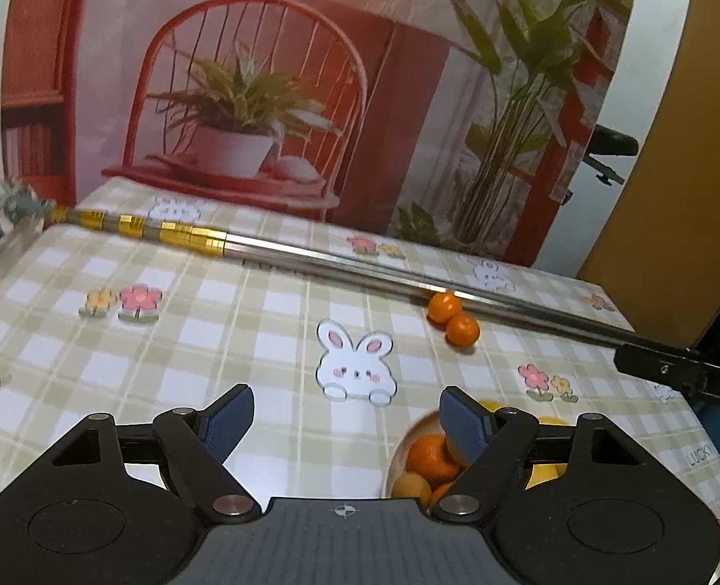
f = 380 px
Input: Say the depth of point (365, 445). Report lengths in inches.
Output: 10.4
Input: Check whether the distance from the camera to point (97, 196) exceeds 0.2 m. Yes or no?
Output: Yes.
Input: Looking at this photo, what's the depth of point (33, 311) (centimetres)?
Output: 24.9
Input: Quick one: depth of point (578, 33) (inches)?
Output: 21.7
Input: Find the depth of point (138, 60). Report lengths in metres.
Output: 0.489
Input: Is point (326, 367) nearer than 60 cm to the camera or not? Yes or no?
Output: Yes.
